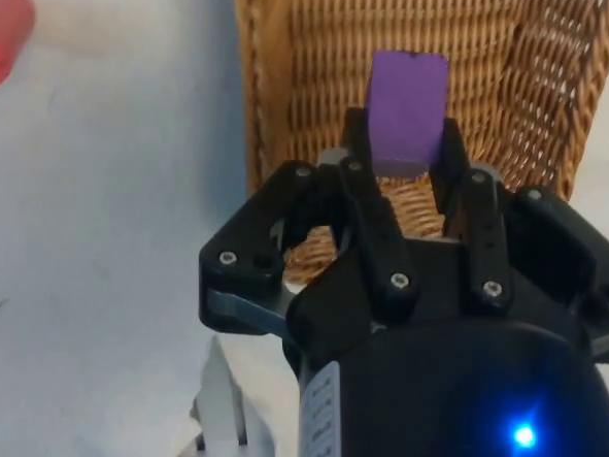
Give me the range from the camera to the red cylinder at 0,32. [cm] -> 28.1
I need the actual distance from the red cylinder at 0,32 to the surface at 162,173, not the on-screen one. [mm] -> 136
